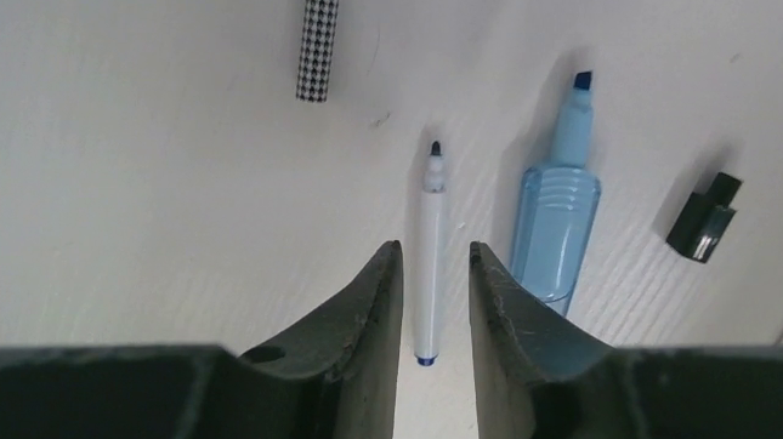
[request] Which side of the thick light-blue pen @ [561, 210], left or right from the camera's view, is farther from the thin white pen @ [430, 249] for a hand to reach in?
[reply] right
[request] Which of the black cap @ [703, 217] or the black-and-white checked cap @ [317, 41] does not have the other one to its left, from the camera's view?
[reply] the black-and-white checked cap
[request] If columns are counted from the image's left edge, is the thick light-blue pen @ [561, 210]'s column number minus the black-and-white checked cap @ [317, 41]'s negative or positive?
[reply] positive
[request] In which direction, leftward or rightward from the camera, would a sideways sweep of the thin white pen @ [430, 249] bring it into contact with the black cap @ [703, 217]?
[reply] rightward
